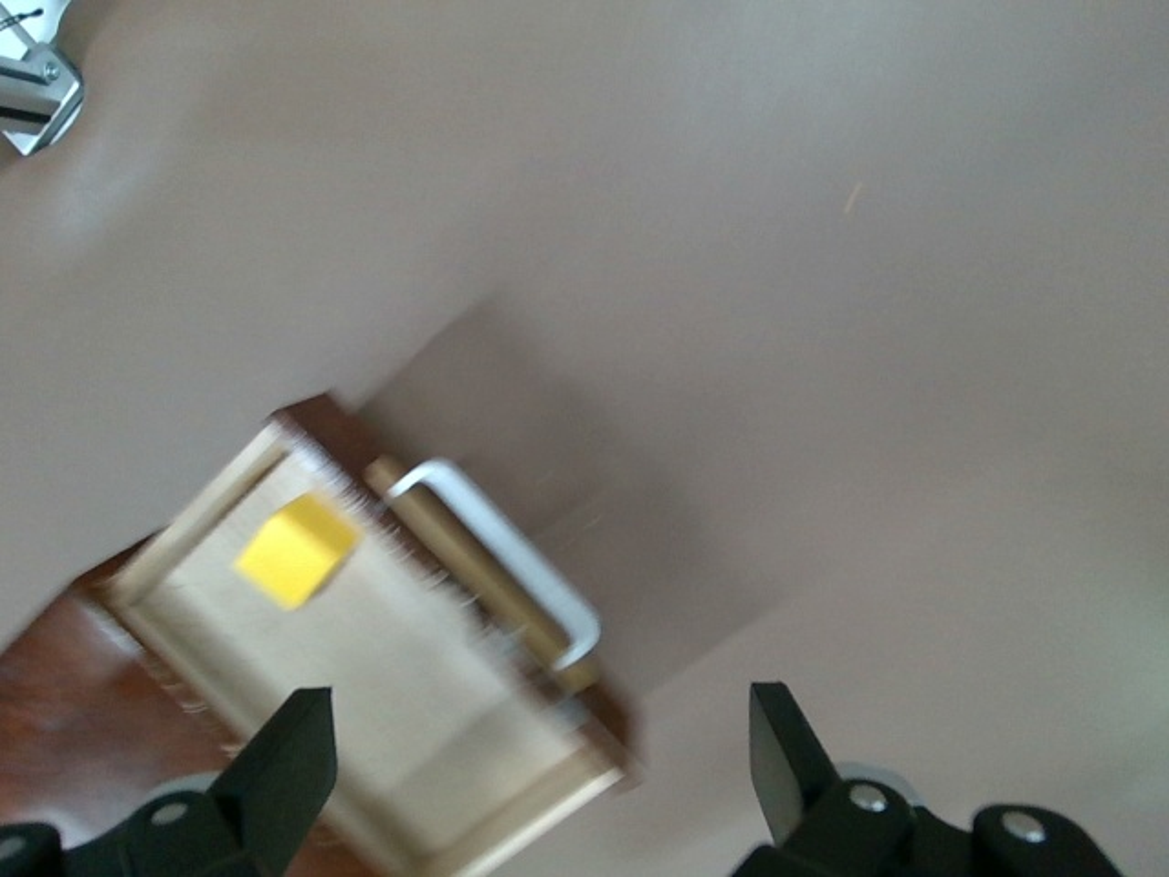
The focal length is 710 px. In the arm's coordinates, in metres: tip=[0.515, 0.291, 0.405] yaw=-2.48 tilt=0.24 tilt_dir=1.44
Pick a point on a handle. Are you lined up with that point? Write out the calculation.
Handle: pixel (468, 503)
Where the gripper would land: (657, 373)
Error right in the image ≈ -0.115 m
Error up in the image ≈ -0.065 m
Image right, in the arm's axes = (cos(yaw), sin(yaw)) = (cos(-2.48), sin(-2.48)) = (-0.789, -0.614)
Image up, in the arm's axes = (-sin(yaw), cos(yaw)) = (0.614, -0.789)
Move = error right × image right + error up × image up = -0.115 × (-0.789, -0.614) + (-0.065) × (0.614, -0.789) = (0.051, 0.122) m
New position = tip + move = (0.515, 0.291) + (0.051, 0.122) = (0.566, 0.413) m
Distance to move = √(0.051² + 0.122²) = 0.132 m
Lined up (within 0.02 m)? 0.132 ≥ 0.02, so no
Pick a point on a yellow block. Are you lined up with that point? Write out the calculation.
Yellow block: pixel (302, 543)
Where the gripper would land: (657, 373)
Error right in the image ≈ -0.209 m
Error up in the image ≈ -0.078 m
Image right, in the arm's axes = (cos(yaw), sin(yaw)) = (cos(-2.48), sin(-2.48)) = (-0.789, -0.614)
Image up, in the arm's axes = (-sin(yaw), cos(yaw)) = (0.614, -0.789)
Move = error right × image right + error up × image up = -0.209 × (-0.789, -0.614) + (-0.078) × (0.614, -0.789) = (0.117, 0.190) m
New position = tip + move = (0.515, 0.291) + (0.117, 0.190) = (0.632, 0.481) m
Distance to move = √(0.117² + 0.190²) = 0.223 m
Lined up (within 0.02 m)? 0.223 ≥ 0.02, so no
